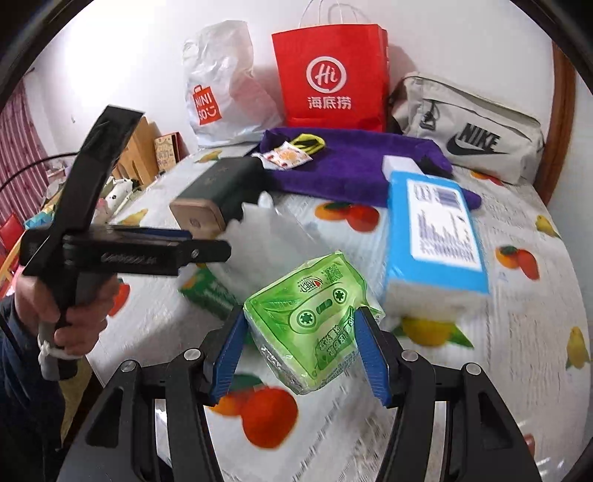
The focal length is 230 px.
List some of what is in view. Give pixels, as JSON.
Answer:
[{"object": "counter", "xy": [519, 334]}]

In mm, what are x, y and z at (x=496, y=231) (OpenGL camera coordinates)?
(279, 30, -236)

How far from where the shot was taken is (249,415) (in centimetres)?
14.1

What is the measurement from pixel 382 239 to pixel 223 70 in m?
0.469

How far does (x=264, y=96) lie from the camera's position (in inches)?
17.49

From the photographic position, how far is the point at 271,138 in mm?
417

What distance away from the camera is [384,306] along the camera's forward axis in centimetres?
18.2

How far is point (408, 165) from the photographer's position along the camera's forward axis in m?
0.299

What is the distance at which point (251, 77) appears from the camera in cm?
40.7

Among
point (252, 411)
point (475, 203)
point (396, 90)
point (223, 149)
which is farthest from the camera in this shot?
point (223, 149)

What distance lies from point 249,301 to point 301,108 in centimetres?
48.7

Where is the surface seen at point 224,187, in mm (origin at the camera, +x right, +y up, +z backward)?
(-91, 76, -251)

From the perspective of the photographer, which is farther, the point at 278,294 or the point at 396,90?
the point at 396,90

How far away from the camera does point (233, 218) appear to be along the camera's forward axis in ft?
0.879

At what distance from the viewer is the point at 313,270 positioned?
0.129 m

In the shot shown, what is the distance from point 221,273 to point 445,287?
199mm

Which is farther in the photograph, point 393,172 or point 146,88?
point 146,88

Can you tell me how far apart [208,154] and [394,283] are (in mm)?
538
